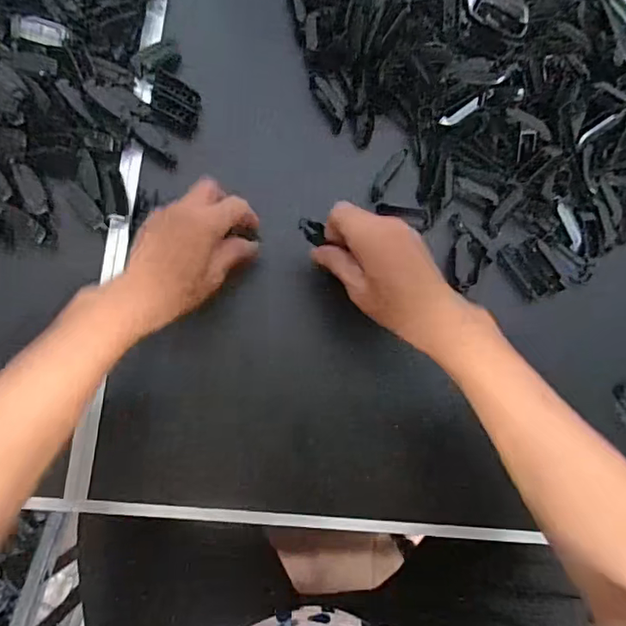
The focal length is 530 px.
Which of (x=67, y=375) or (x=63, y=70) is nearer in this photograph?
(x=67, y=375)

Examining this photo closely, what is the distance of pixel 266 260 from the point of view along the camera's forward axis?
49.7cm

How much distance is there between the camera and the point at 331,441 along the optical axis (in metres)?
0.504

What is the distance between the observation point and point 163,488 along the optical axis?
465 mm

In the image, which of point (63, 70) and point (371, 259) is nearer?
point (371, 259)

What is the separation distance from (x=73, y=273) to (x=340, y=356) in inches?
9.91

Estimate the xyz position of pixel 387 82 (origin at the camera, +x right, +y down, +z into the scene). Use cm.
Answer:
(7.0, -21.7, 49.4)

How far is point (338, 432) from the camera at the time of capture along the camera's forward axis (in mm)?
505

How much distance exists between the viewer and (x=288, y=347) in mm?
510

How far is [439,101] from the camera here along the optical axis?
0.487 meters

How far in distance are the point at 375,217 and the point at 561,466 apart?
0.209 meters

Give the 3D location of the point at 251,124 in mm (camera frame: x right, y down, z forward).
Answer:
(-59, -181, 505)

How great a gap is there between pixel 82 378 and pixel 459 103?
397 mm

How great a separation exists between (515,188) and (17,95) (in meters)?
0.448

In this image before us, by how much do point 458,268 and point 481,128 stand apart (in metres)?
0.134

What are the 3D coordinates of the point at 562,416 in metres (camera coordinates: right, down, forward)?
(0.156, 0.065, 0.328)

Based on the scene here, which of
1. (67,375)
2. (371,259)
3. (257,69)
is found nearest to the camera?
(67,375)

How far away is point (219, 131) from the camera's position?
49.9 centimetres

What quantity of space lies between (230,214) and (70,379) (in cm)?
16.5

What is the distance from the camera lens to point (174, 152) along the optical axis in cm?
48.9

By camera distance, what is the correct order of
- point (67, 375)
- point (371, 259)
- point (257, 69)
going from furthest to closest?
1. point (257, 69)
2. point (371, 259)
3. point (67, 375)

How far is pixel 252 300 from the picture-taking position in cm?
50.0
